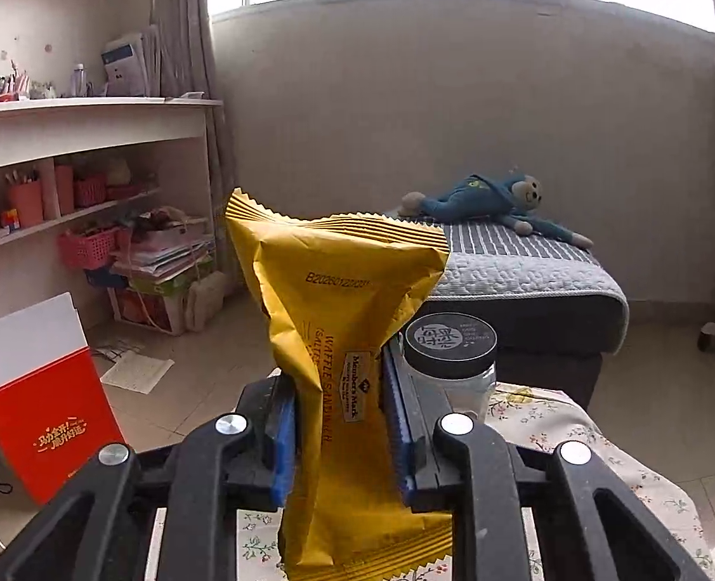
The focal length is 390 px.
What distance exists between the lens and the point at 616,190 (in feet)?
3.387

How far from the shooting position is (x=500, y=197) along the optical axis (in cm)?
87.9

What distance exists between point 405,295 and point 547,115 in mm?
1179

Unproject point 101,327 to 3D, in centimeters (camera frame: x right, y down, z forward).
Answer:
(-91.0, 15.3, 118.5)

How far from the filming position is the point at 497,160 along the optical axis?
1100mm

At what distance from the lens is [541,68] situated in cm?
95.4

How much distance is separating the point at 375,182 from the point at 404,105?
0.874 ft

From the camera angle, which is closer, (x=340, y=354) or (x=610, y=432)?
(x=340, y=354)

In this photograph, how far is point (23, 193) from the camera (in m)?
0.725

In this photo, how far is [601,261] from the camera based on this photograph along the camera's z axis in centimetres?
113.2

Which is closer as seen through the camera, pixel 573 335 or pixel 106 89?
pixel 573 335

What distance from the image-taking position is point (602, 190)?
1046 millimetres

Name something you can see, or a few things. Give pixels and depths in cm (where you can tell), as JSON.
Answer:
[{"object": "yellow snack wrapper", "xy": [345, 343], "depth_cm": 11.0}, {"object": "red box", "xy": [40, 406], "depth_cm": 48.8}, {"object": "flowered table", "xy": [592, 443]}]

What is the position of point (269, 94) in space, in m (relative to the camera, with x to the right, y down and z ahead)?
(-0.294, -0.657, 1.177)

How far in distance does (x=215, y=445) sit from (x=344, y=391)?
0.144 feet

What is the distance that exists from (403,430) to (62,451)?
0.769 m

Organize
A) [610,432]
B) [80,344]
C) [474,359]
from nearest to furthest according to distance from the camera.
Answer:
[474,359], [80,344], [610,432]

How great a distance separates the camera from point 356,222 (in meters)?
0.117
